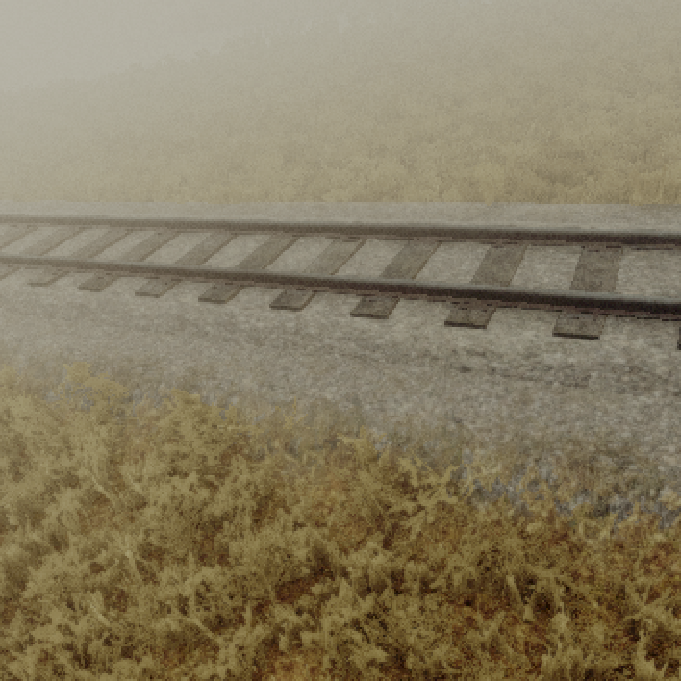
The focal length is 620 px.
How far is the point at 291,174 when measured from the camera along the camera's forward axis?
12776 millimetres

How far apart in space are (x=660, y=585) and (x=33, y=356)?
7.28 meters

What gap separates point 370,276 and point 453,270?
1011mm

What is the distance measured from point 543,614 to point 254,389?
3480 mm

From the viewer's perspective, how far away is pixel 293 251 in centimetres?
894

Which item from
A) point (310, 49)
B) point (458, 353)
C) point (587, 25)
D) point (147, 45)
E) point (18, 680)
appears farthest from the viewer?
point (147, 45)

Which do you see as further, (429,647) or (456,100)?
(456,100)

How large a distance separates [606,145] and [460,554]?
9.16 meters

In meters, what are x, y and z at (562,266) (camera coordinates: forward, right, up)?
(7.38, 2.54, 0.79)

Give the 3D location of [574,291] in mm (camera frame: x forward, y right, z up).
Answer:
(6395, 2329, 440)

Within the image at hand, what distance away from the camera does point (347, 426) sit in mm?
5802

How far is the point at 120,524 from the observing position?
570 centimetres

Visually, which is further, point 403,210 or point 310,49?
point 310,49

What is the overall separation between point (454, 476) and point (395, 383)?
122cm

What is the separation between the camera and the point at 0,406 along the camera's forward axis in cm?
694

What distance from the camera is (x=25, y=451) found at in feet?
21.0

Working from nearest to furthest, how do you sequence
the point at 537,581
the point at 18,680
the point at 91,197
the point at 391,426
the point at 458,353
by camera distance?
1. the point at 537,581
2. the point at 18,680
3. the point at 391,426
4. the point at 458,353
5. the point at 91,197

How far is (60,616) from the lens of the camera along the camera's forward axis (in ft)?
13.6

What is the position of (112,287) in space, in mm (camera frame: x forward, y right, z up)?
(8791, -3252, 696)

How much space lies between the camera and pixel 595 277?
6.93 m

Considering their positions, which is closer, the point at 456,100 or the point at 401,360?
the point at 401,360

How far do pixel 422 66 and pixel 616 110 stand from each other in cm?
850
